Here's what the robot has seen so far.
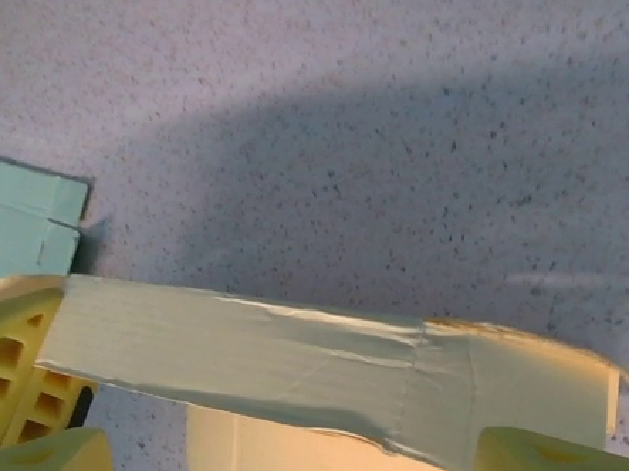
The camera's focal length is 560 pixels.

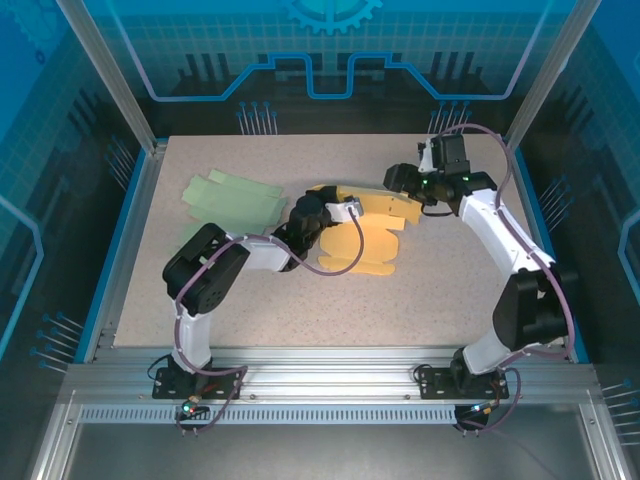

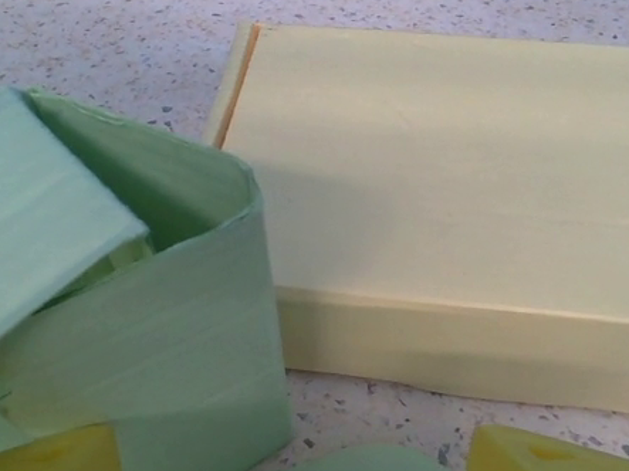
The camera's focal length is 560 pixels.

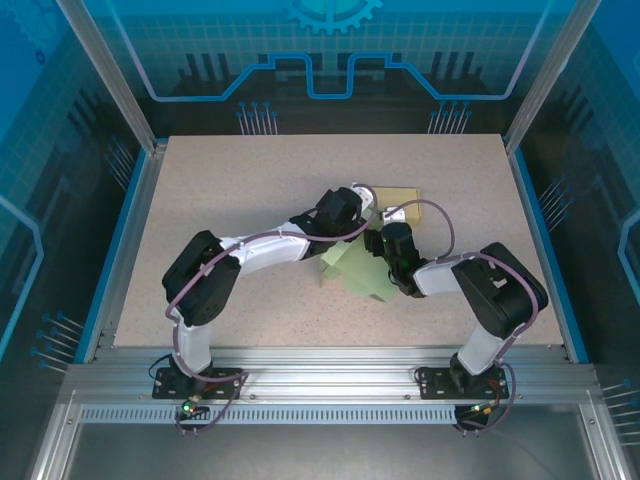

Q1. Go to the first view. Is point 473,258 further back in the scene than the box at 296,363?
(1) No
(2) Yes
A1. (2) Yes

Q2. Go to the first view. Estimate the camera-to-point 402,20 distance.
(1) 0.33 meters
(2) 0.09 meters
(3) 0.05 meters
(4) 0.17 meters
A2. (1) 0.33 meters

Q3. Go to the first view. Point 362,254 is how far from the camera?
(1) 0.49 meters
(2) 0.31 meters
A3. (2) 0.31 meters

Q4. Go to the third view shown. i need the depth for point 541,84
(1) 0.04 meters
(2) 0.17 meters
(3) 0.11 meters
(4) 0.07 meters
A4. (2) 0.17 meters

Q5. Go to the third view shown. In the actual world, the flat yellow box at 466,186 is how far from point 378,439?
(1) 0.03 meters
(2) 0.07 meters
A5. (2) 0.07 meters

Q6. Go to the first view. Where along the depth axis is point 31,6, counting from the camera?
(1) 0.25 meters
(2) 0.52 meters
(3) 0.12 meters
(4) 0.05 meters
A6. (2) 0.52 meters

